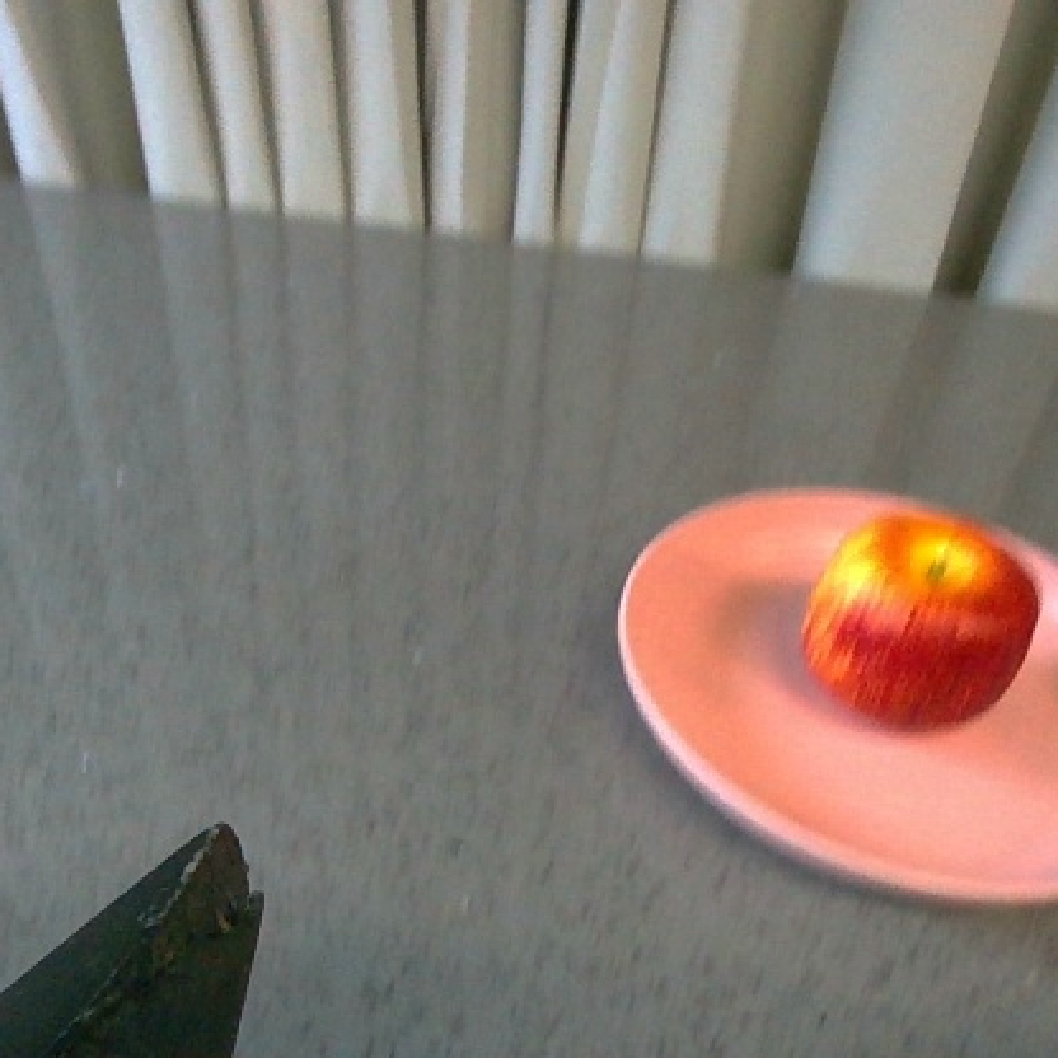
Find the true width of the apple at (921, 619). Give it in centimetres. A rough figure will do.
7 centimeters.
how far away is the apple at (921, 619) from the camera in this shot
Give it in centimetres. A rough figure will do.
30 centimeters.
